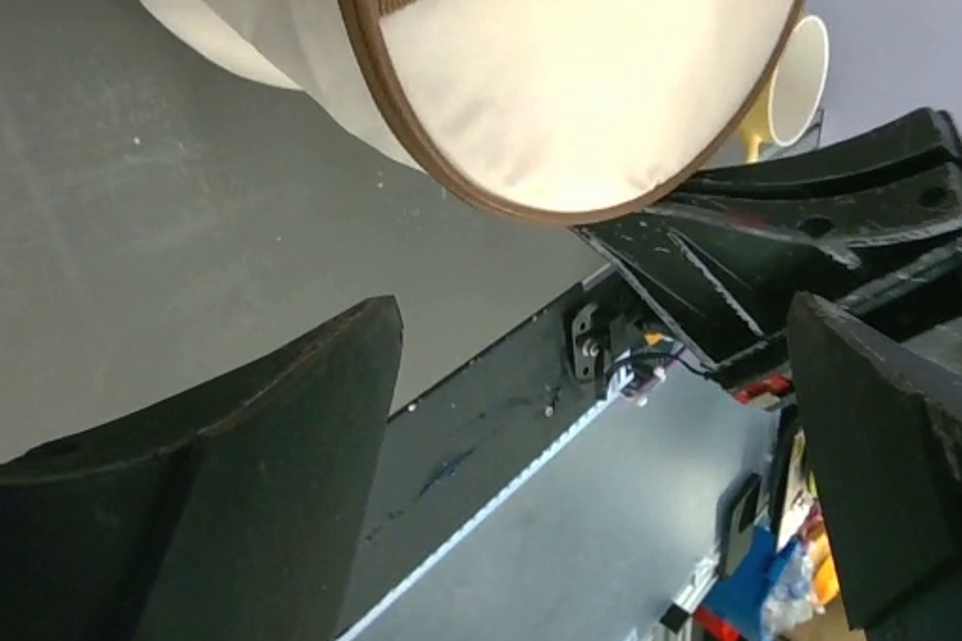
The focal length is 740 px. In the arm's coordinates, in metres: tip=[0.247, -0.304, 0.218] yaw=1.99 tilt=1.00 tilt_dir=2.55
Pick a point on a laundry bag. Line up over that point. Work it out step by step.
Laundry bag: at (576, 48)
Going straight down, the gripper lands at: (149, 137)
Offset right in the picture ≈ 0.041 m
Offset up in the picture ≈ 0.043 m
Picture right, in the arm's axes = (cos(yaw), sin(yaw)) = (cos(1.99), sin(1.99)) = (-0.407, 0.913)
Picture up, in the arm's axes = (-sin(yaw), cos(yaw)) = (-0.913, -0.407)
Move = offset right × picture right + offset up × picture up = 0.041 × (-0.407, 0.913) + 0.043 × (-0.913, -0.407) = (-0.056, 0.020) m
Goal = tip + move = (0.247, -0.304) + (-0.056, 0.020) = (0.191, -0.284) m
Distance to move = √((-0.056)² + 0.020²) = 0.059 m
Lined up before the move (within 0.02 m)? 0.059 ≥ 0.02, so no
